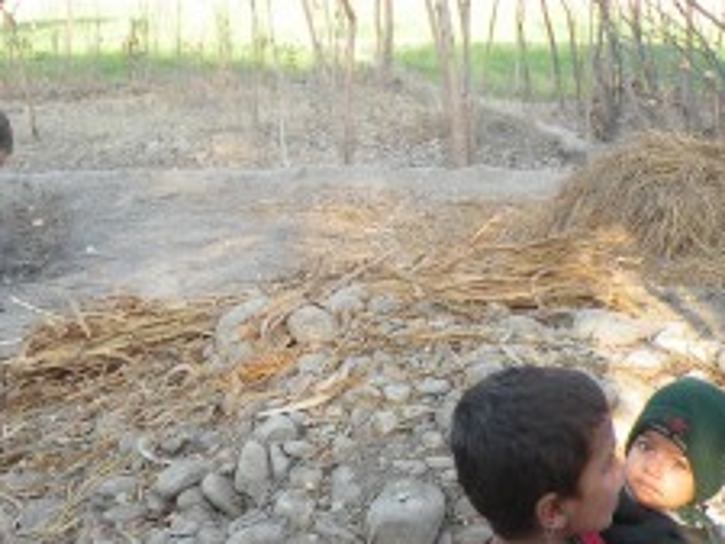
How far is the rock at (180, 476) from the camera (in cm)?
459.6
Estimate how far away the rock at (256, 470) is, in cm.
453.1
